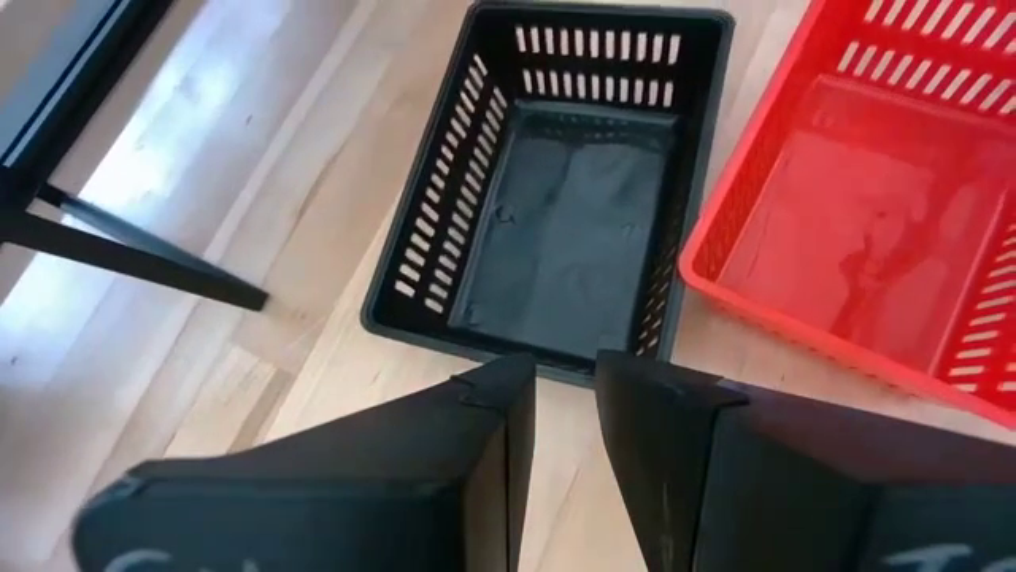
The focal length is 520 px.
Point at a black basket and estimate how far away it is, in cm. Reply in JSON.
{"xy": [548, 207], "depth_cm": 24.9}
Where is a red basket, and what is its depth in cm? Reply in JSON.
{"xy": [851, 247], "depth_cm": 21.6}
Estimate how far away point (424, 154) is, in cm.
21.0
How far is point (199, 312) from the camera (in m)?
0.266
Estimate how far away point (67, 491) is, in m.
0.248
